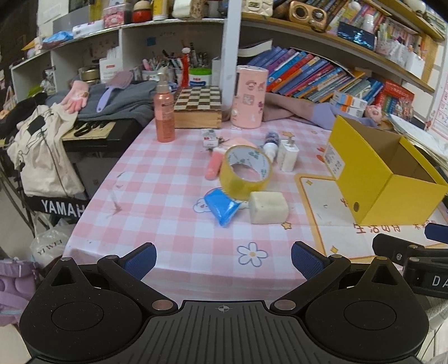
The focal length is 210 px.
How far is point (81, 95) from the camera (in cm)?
52.0
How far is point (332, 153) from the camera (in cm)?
41.5
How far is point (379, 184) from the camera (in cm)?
26.8
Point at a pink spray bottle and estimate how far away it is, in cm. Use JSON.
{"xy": [164, 112], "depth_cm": 40.8}
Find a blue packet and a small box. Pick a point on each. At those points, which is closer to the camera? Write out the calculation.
Blue packet: at (221, 206), depth ≈ 29.8 cm
Small box: at (209, 138), depth ≈ 40.0 cm
Comparison: 29.8 < 40.0
Answer: blue packet
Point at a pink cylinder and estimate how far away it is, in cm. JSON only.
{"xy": [248, 96], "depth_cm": 48.3}
